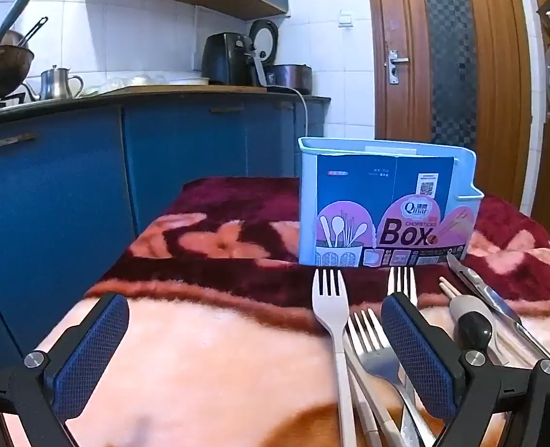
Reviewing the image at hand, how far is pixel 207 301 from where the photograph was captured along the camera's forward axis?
224mm

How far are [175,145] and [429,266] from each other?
666 mm

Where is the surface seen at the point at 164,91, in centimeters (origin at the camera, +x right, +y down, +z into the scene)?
(-25.9, -31.1, 62.5)

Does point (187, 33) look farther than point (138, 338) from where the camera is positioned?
Yes

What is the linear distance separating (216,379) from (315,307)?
83 millimetres

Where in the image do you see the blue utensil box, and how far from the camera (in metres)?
[387, 205], 0.243 metres

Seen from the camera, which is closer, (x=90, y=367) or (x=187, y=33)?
(x=90, y=367)

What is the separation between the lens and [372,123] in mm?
1500

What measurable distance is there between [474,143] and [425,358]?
5.211ft

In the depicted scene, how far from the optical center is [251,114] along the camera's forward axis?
998 mm

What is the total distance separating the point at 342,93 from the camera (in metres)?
1.519

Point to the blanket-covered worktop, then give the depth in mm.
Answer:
(187, 366), 164 mm

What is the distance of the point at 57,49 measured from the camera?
731mm

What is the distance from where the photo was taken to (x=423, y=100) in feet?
4.264

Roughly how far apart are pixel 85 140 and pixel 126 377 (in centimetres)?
53.4

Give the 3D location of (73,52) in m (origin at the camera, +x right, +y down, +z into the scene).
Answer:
(-0.742, -0.626, 0.793)

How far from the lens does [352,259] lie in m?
0.274

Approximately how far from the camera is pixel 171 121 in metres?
0.698

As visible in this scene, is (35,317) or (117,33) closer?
(35,317)

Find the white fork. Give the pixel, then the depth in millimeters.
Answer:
(336,356), 160 millimeters
